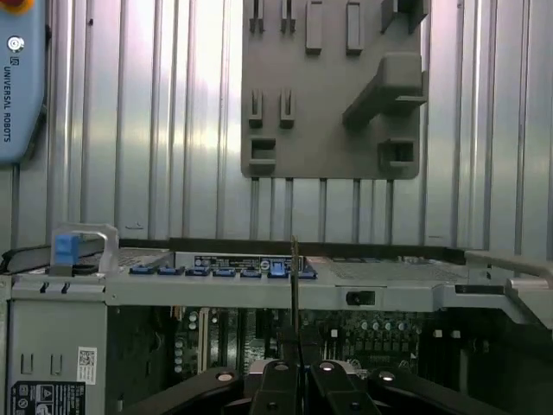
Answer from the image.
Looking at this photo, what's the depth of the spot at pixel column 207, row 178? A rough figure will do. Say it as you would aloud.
forty centimetres
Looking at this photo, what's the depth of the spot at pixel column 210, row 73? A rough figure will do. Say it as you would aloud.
forty centimetres
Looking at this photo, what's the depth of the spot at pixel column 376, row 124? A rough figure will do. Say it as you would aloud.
forty centimetres
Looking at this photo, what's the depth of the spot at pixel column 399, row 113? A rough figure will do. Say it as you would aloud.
thirty-nine centimetres
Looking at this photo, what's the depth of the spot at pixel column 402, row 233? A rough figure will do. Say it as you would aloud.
forty centimetres
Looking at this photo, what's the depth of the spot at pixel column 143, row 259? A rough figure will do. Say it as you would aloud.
thirty-one centimetres
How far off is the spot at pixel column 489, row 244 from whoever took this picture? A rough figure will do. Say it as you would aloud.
forty-one centimetres
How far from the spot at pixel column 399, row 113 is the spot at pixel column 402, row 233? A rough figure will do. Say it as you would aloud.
fourteen centimetres
